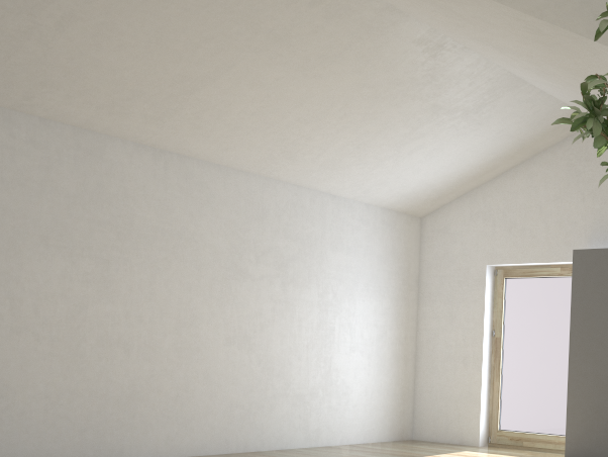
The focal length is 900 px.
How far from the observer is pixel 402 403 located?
10.7m

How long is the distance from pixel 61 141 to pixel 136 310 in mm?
1527

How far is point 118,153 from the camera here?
26.6 ft

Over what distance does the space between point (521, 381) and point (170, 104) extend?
5.10 metres

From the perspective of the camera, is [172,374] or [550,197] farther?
[550,197]

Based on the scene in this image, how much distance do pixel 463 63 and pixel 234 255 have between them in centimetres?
283

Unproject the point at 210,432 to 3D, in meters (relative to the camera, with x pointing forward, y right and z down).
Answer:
(8.57, -0.90, 1.94)

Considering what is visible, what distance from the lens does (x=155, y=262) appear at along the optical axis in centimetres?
828

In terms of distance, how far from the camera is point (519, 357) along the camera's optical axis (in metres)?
10.2

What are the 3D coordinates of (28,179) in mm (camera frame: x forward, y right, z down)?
(7487, -2118, -352)

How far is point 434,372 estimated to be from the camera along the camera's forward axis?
35.3 ft

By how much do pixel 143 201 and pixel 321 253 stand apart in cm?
231

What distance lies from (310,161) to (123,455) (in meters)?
3.39

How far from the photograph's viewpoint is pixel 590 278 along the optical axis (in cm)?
919

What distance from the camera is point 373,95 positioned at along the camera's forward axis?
27.3 ft

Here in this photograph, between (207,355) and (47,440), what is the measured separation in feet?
5.76

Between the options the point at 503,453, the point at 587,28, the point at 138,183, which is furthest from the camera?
the point at 503,453

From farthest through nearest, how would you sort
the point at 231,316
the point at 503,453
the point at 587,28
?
the point at 503,453
the point at 231,316
the point at 587,28

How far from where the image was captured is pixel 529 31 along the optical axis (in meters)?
5.96

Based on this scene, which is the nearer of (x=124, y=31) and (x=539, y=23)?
(x=539, y=23)

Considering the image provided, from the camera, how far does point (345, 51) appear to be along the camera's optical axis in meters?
7.59

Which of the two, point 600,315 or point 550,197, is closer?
point 600,315

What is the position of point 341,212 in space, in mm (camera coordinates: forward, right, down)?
(10146, 426, -170)
